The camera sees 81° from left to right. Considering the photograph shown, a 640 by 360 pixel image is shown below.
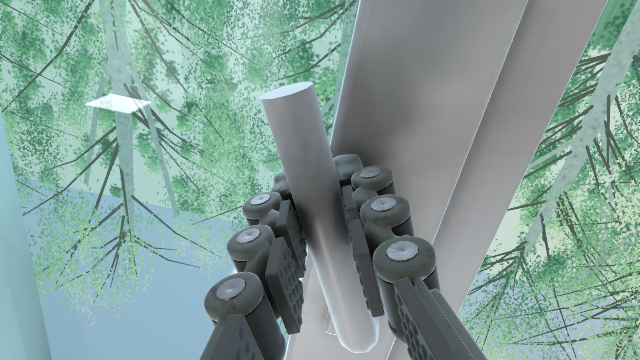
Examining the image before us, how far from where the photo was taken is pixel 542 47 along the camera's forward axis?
0.554ft

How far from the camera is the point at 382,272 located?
0.09 metres

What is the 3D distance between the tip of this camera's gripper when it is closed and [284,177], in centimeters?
1.9

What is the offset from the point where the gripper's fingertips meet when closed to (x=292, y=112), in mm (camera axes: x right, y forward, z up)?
(-9, -35, 30)

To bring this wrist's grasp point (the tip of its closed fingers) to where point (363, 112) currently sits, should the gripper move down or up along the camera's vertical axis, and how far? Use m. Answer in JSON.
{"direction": "up", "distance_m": 0.038}

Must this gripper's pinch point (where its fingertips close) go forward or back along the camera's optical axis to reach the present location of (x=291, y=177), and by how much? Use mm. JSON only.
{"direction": "back", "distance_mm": 23}

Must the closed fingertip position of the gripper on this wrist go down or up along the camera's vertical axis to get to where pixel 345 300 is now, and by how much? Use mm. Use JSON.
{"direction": "down", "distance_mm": 37}

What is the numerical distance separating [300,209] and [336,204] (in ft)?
0.04

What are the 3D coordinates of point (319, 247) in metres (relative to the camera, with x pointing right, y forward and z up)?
(0.000, 0.136, -0.024)

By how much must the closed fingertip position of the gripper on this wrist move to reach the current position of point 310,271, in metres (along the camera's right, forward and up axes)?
(-0.006, 0.054, -0.040)

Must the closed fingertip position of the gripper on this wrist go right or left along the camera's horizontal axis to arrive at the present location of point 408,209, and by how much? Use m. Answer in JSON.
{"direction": "right", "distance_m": 0.025}

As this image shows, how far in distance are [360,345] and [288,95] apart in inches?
4.20

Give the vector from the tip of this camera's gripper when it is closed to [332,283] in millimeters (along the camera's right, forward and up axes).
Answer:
(4, -7, -30)

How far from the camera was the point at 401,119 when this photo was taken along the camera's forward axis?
0.16m

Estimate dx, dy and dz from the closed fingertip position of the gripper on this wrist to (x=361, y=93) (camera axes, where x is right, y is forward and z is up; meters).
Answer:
(0.016, 0.009, 0.046)

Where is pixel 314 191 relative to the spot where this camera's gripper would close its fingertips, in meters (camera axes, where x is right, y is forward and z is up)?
(-0.003, -0.023, 0.006)

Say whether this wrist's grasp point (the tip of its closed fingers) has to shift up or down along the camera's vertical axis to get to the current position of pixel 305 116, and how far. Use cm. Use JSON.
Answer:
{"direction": "up", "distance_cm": 2.9}

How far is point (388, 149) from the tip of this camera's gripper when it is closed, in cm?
4.2

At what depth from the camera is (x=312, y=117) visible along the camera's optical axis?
0.12 meters
